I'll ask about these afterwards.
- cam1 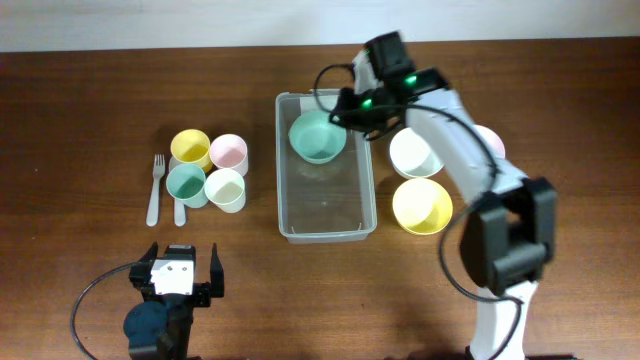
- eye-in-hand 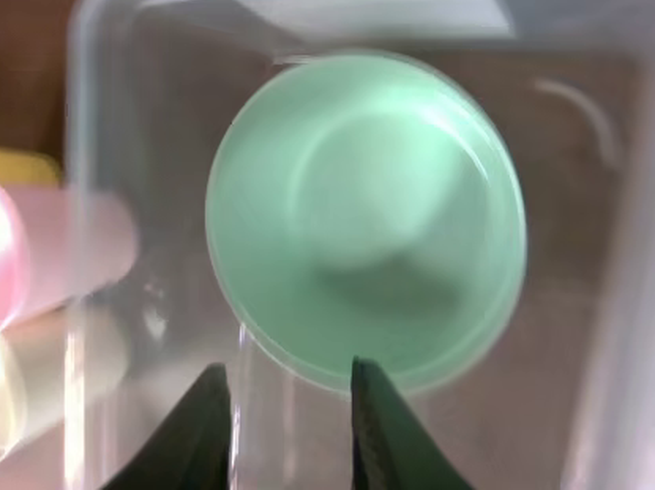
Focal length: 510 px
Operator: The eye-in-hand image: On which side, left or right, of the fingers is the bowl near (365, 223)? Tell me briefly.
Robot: Confirmed: right.
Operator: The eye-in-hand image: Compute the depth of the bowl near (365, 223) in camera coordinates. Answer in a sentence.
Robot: I'd say 8.6 in.
